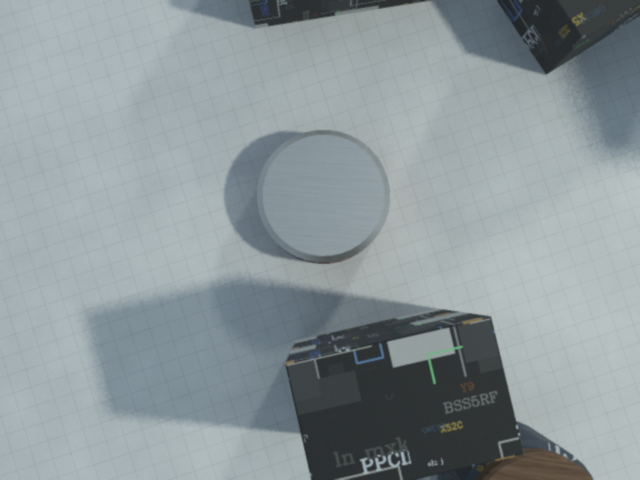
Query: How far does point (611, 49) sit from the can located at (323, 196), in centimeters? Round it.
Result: 23 centimetres
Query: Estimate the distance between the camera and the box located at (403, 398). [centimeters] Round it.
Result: 37 centimetres
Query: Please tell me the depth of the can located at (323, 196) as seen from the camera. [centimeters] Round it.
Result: 51 centimetres
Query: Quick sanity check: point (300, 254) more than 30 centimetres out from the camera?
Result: yes
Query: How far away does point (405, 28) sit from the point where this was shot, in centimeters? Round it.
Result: 55 centimetres
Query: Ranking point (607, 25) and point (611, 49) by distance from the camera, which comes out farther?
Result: point (611, 49)
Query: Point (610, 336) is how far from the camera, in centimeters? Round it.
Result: 54 centimetres
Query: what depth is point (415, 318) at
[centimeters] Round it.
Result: 48 centimetres
